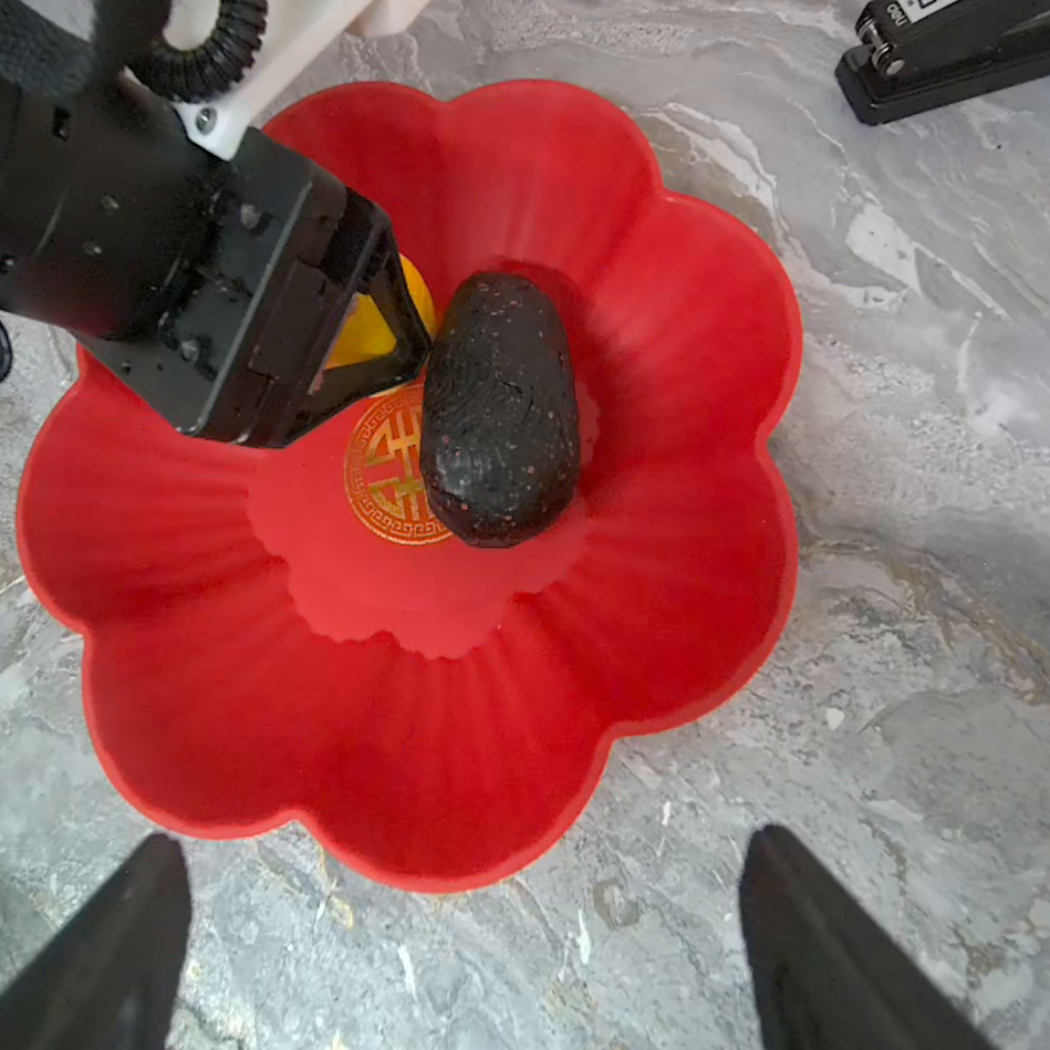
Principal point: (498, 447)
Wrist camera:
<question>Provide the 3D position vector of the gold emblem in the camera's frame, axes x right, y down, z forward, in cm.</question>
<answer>(-2.7, 1.5, 27.9)</answer>
